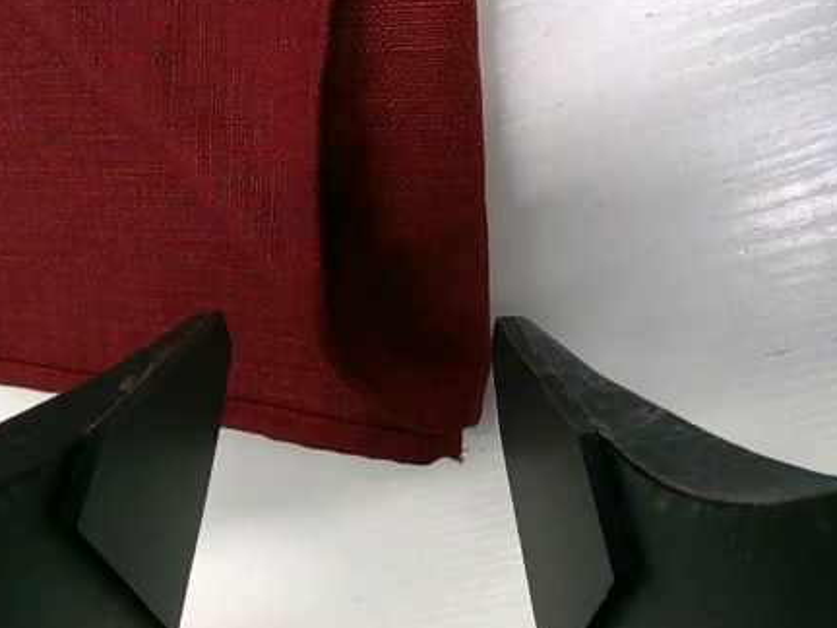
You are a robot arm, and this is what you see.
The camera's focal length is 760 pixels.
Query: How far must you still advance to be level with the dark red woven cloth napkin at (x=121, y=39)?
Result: 0.077 m
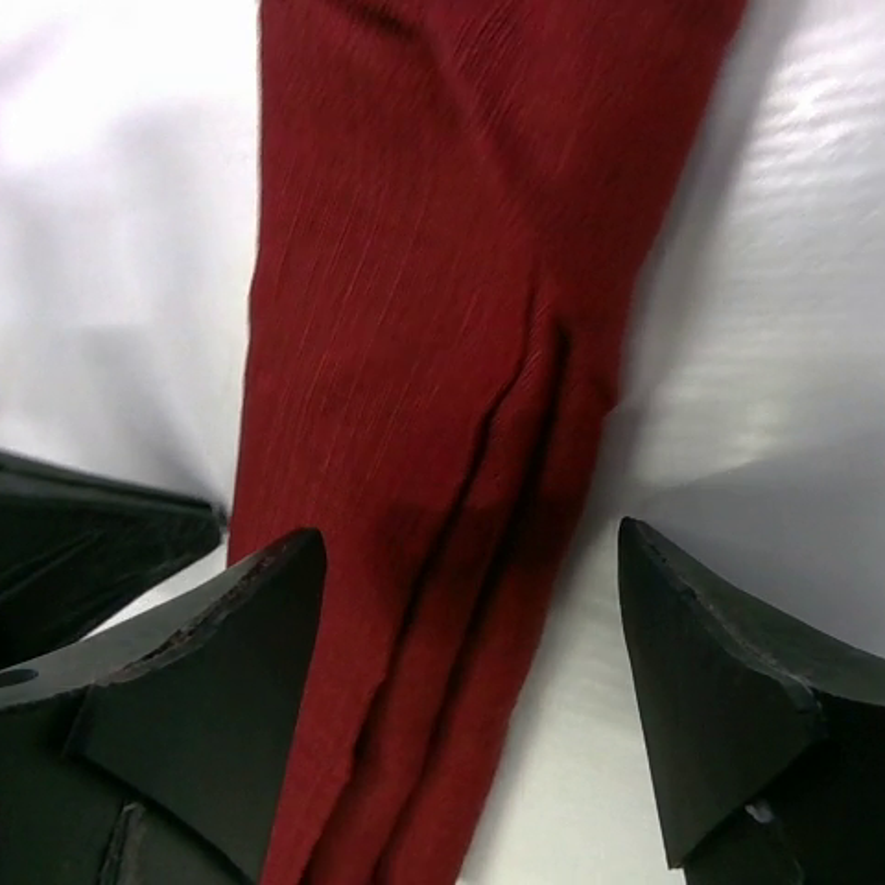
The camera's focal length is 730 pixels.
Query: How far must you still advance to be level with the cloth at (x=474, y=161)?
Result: 0.046 m
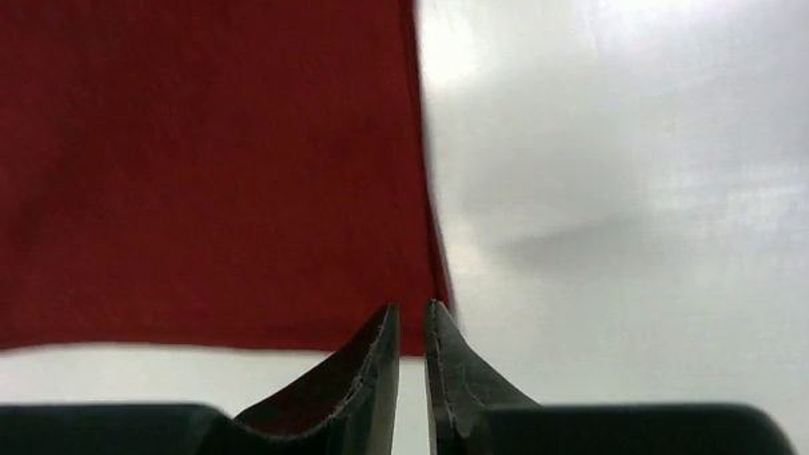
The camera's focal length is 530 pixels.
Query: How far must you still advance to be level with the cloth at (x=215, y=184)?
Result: 0.076 m
